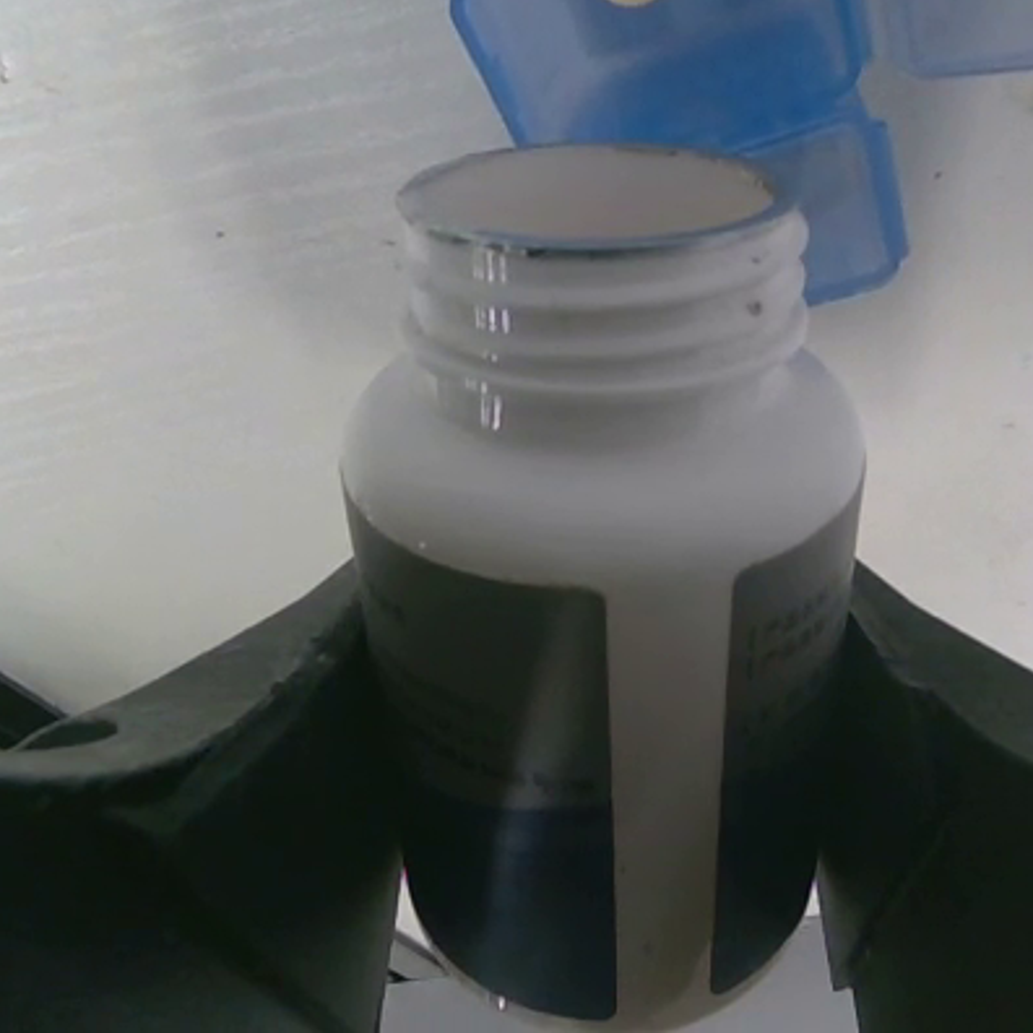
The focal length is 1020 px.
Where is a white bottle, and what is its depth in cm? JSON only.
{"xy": [607, 461], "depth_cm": 8.2}
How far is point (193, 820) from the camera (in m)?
0.063
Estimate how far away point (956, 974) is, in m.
0.074
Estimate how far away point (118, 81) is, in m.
0.125
